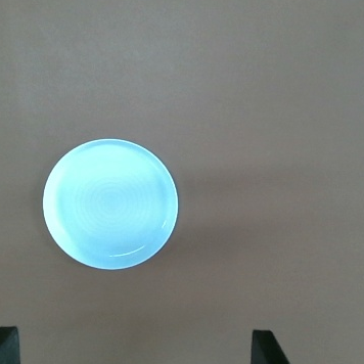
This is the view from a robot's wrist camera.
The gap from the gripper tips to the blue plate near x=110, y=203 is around 40.7 cm.
